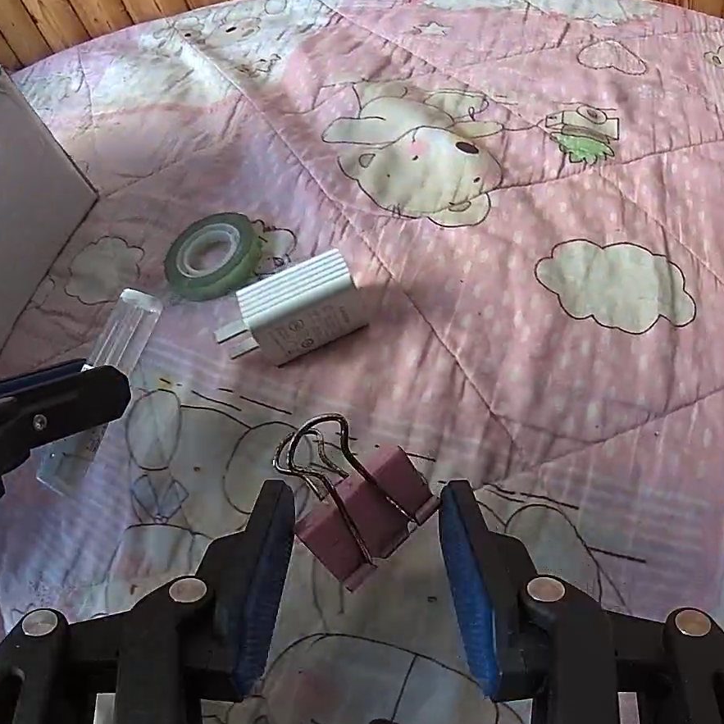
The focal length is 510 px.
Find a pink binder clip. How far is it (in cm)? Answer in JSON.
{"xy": [366, 526], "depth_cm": 12.3}
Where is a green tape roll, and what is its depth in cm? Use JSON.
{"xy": [214, 256], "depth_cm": 23.0}
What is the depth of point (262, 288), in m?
0.182
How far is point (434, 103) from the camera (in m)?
0.257
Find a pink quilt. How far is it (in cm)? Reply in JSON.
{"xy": [530, 334], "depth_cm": 18.0}
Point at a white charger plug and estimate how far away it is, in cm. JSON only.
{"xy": [304, 317], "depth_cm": 18.1}
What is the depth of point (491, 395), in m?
0.172
